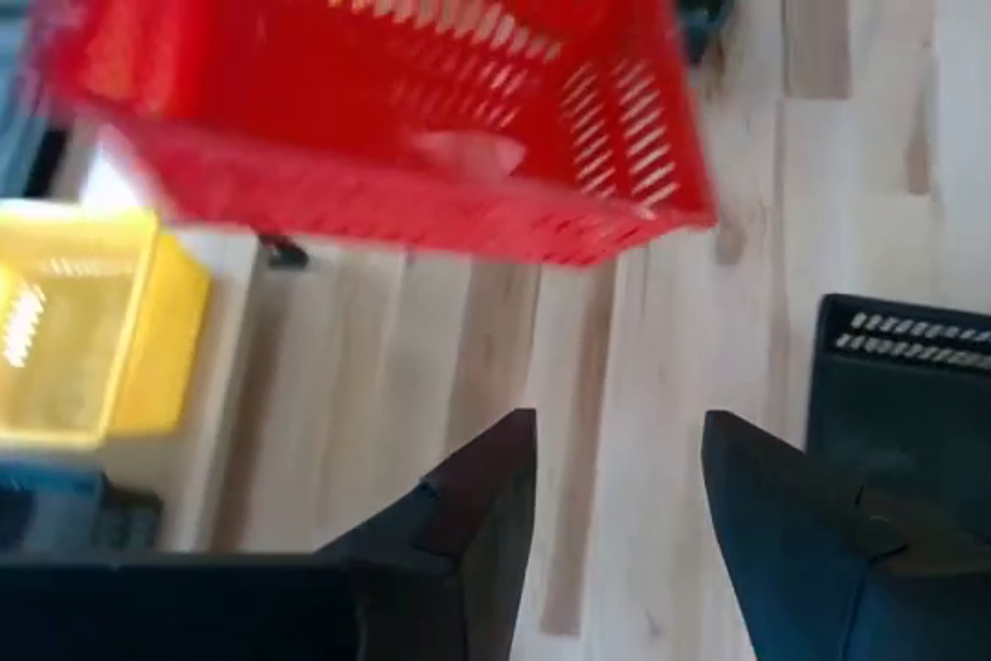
Should the operator aim the camera further left or right to push the yellow basket at [98, 285] out of the frame sooner?
=> right
Would a gripper nudging the yellow basket at [98, 285] straight to the image's closest side edge push it left or right?
=> left
